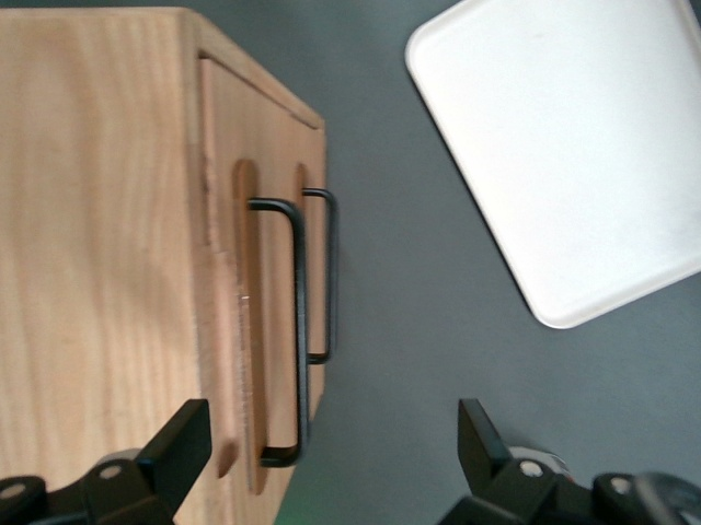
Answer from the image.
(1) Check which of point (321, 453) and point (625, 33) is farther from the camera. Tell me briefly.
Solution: The more distant is point (321, 453).
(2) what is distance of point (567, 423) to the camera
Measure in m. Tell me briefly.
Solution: Around 0.537 m.
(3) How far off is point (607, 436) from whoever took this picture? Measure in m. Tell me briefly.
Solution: Somewhere near 0.534 m.
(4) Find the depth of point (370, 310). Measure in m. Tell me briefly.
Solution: Point (370, 310) sits about 0.538 m away.
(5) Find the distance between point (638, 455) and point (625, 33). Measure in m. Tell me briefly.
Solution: They're about 0.505 m apart.
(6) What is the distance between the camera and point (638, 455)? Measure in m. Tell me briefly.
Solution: Somewhere near 0.535 m.
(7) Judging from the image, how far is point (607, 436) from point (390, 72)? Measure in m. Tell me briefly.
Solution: Somewhere around 0.526 m.
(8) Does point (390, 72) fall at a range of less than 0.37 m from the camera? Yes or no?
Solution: no
